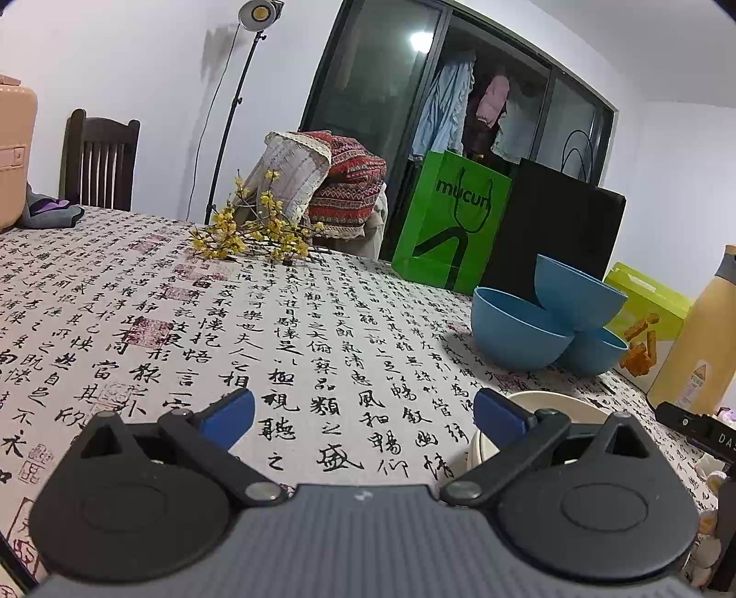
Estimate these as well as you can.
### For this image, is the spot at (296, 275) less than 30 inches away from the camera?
yes

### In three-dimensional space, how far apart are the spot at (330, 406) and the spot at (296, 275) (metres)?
0.313 metres

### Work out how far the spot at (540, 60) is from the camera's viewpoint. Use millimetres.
1919 millimetres

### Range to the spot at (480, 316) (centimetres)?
40.9 centimetres

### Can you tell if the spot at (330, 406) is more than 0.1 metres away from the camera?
yes

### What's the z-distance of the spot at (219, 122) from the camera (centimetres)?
151.3 centimetres

